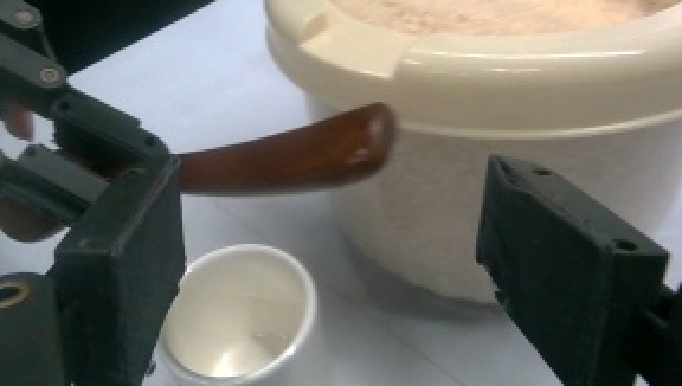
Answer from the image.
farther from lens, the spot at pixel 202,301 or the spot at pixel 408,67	spot at pixel 202,301
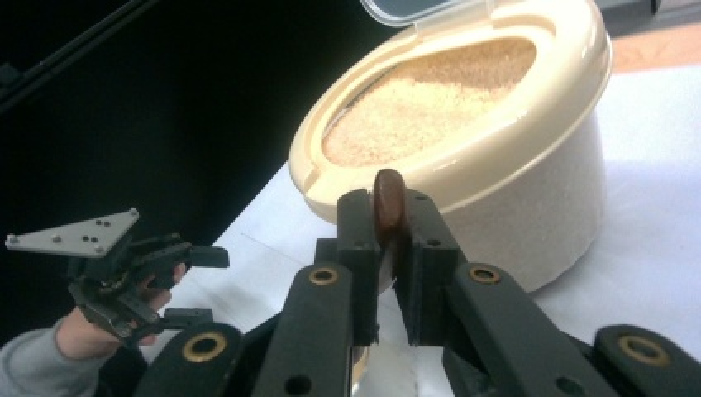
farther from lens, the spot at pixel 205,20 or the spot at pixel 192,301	spot at pixel 205,20
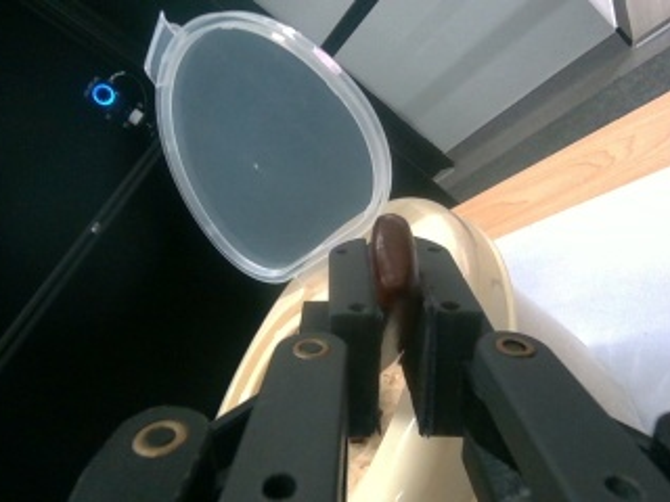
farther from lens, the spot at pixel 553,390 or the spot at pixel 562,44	spot at pixel 562,44
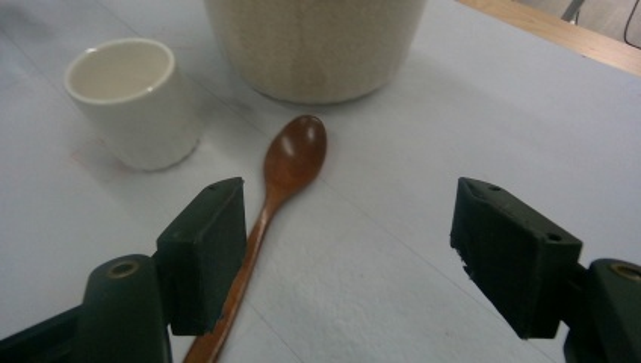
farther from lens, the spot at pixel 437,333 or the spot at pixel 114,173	spot at pixel 114,173
